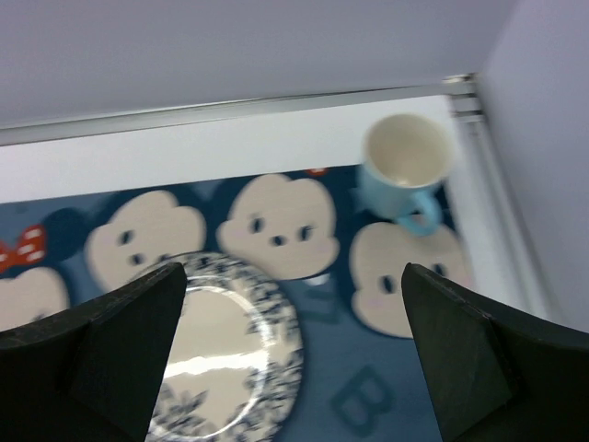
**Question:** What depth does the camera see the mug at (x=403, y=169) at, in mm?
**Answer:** around 393 mm

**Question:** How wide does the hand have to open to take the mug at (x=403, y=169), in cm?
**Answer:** around 7.3 cm

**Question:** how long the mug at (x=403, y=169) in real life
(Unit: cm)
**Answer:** around 11.3 cm

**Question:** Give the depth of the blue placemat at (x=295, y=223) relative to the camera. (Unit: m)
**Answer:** around 0.421 m

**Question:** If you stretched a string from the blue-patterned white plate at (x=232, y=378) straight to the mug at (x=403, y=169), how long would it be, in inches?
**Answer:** around 11.0 in

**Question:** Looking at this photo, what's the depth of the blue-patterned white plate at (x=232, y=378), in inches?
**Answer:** around 14.1 in

